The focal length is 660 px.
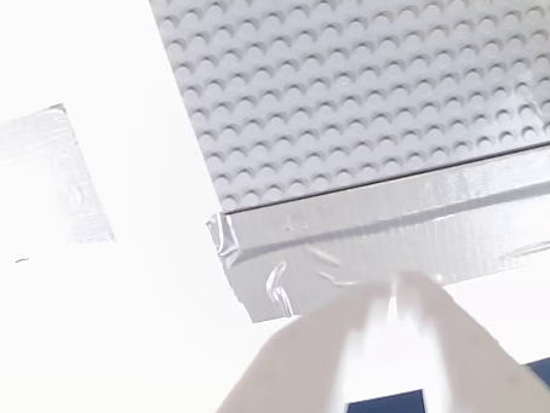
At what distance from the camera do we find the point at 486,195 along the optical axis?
224 mm

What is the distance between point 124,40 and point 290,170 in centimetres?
7.2

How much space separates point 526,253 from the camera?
0.235 metres

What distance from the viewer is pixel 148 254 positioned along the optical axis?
249 mm

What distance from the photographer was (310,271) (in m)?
0.246

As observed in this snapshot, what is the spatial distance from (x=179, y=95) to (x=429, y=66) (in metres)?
0.083

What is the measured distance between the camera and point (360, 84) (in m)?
0.210

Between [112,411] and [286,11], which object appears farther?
[112,411]

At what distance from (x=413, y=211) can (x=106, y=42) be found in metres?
0.122

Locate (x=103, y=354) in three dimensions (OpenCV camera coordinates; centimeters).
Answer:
(-7.7, 6.7, 27.6)

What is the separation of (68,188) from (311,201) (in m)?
0.092

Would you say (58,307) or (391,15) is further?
(58,307)

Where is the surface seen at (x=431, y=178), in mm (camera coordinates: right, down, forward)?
(54, -9, 223)

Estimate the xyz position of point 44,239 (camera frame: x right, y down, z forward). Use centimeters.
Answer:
(-9.4, 1.5, 25.1)

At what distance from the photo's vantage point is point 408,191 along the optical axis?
22.6 cm

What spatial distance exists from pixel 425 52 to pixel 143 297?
145 millimetres

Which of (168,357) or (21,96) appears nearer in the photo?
(21,96)

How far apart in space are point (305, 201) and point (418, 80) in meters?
0.057

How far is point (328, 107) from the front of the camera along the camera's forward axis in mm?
214

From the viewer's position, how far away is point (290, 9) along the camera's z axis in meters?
0.201

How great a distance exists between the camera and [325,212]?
0.232 m
